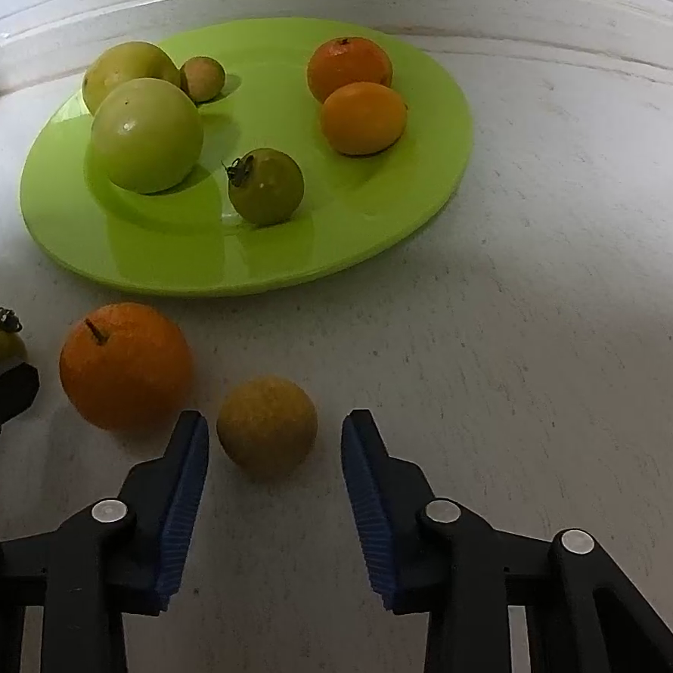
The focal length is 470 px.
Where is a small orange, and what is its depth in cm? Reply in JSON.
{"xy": [126, 359], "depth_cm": 12.3}
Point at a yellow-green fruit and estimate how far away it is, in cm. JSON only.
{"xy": [269, 417], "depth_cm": 12.1}
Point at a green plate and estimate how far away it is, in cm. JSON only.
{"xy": [181, 240], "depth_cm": 17.5}
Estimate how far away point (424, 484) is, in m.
0.09
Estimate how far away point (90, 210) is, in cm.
19.0
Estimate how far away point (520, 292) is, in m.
0.16
